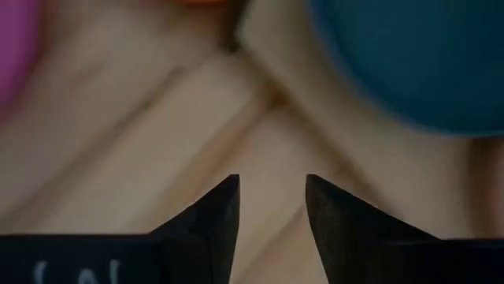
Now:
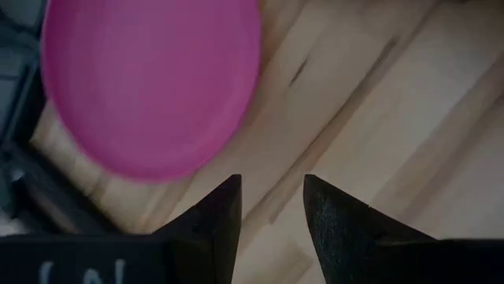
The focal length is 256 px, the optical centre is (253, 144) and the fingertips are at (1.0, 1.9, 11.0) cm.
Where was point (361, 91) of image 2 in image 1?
[147, 105]
